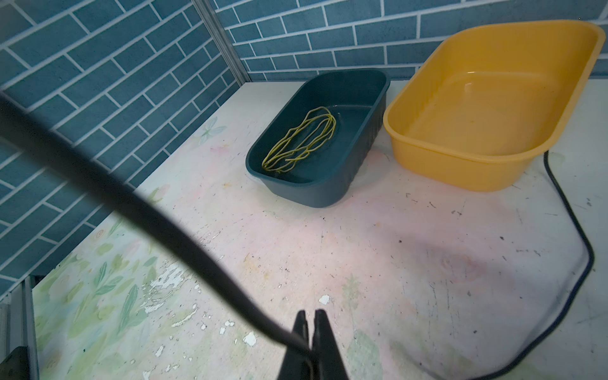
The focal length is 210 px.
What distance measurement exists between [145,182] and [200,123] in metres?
0.24

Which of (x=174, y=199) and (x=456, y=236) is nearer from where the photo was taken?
(x=456, y=236)

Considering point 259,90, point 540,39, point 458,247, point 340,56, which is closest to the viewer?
point 458,247

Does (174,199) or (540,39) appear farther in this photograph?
(174,199)

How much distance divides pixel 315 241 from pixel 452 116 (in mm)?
268

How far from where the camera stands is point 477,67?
341mm

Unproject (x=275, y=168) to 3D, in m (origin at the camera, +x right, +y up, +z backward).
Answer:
(-0.057, 0.046, -0.355)

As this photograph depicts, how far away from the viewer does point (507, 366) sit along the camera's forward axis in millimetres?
166

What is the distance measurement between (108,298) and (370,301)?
0.43 metres

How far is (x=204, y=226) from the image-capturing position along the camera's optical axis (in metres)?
0.38

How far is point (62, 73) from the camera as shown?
446 mm

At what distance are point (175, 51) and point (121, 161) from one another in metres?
0.31

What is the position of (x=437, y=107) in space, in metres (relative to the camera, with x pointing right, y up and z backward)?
(0.204, 0.136, -0.340)

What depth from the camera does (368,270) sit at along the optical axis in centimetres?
24.1

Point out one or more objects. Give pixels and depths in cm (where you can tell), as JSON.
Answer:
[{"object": "empty yellow bin", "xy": [461, 171], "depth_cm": 22.8}, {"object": "thin black cables", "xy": [165, 223]}, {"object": "dark teal bin", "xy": [313, 194], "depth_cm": 27.0}, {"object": "table", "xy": [581, 256]}]

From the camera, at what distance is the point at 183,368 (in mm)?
250

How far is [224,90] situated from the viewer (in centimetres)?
71.7

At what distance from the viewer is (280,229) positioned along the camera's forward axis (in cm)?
31.5
